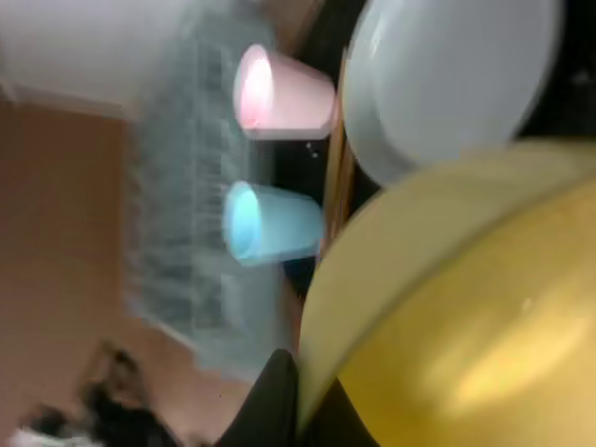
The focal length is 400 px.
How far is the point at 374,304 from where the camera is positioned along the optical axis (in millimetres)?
71

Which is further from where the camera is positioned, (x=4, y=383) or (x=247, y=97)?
(x=4, y=383)

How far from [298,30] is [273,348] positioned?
39.3 cm

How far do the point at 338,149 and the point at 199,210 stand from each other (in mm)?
186

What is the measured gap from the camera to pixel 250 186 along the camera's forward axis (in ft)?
1.282

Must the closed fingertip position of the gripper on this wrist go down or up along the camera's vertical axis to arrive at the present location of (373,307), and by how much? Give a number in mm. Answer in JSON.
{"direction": "up", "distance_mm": 20}

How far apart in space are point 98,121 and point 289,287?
2.698 feet

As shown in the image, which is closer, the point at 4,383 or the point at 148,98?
the point at 148,98

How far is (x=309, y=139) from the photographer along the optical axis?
45.2 cm

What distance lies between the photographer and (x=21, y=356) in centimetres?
91.2

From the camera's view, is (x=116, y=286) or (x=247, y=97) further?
(x=116, y=286)

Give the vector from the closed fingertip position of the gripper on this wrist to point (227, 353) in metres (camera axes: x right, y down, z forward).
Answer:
(-0.083, 0.120, 0.385)

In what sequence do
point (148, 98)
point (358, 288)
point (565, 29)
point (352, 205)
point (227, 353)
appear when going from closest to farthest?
point (358, 288) < point (565, 29) < point (352, 205) < point (227, 353) < point (148, 98)

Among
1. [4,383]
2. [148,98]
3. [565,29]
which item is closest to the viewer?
[565,29]

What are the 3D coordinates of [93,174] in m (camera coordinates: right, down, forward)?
(-0.520, -0.125, 1.020)

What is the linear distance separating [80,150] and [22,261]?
0.297m

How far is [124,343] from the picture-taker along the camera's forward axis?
1.027 m

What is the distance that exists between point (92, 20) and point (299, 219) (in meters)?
0.576

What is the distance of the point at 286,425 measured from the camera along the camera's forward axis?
6.2 centimetres

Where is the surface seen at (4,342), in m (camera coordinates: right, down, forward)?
(-0.660, 0.267, 0.896)

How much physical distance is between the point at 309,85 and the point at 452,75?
13.8 cm

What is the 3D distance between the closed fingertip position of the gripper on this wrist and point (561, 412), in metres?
0.099

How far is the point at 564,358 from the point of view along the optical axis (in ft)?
0.440

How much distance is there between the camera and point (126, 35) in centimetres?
73.9

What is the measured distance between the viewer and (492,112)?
0.269 meters

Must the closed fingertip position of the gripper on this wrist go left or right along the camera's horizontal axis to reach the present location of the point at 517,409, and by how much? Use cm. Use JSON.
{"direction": "right", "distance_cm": 7.5}

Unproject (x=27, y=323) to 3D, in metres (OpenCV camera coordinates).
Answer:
(-0.624, 0.231, 0.923)
